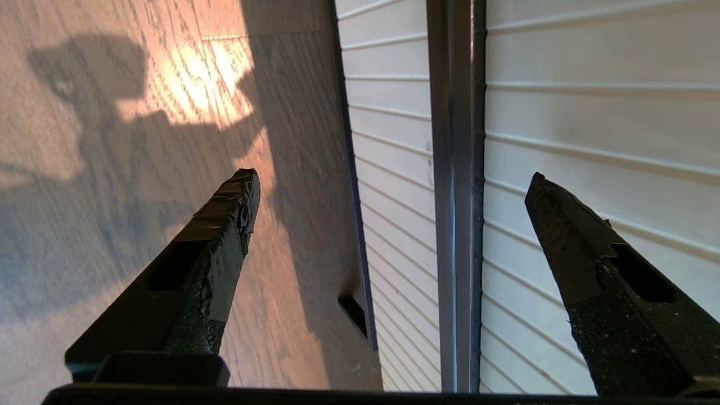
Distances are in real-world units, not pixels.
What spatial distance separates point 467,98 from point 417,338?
201mm

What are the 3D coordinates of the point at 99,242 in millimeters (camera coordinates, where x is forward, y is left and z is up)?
(345, 252, -39)

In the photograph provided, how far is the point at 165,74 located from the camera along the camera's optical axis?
1.078 feet

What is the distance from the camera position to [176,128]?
0.346m

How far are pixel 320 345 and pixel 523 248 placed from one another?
410 mm

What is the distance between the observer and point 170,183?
1.173ft

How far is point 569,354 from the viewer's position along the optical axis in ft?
0.477

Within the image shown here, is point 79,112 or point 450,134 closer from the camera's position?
point 450,134

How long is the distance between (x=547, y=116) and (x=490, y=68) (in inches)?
1.28

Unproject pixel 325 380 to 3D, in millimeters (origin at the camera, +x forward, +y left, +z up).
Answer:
(523, 51, -258)

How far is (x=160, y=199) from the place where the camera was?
1.173 ft

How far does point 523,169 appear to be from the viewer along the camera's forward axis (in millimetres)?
142

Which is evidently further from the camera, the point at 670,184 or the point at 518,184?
the point at 518,184

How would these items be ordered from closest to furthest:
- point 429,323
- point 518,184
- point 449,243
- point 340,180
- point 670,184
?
point 670,184, point 518,184, point 449,243, point 429,323, point 340,180

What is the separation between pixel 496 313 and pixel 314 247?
11.75 inches

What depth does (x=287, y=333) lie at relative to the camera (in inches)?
18.52

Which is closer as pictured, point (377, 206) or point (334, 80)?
point (377, 206)

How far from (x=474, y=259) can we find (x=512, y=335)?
0.041 metres

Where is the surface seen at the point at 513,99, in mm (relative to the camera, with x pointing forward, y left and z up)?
(138, -58, 40)

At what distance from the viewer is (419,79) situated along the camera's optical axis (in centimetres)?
19.0

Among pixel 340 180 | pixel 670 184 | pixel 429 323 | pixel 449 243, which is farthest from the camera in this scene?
pixel 340 180

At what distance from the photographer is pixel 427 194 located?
21.4cm

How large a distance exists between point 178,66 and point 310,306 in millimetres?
315
